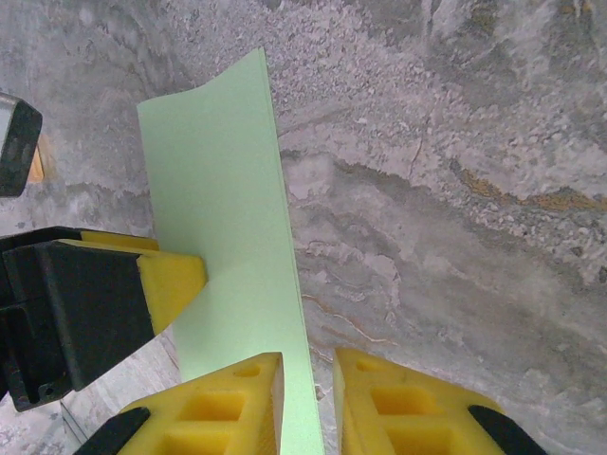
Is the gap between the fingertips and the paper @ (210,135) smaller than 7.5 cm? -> Nope
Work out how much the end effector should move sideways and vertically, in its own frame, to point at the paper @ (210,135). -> Left by 4.6 cm and up by 3.6 cm
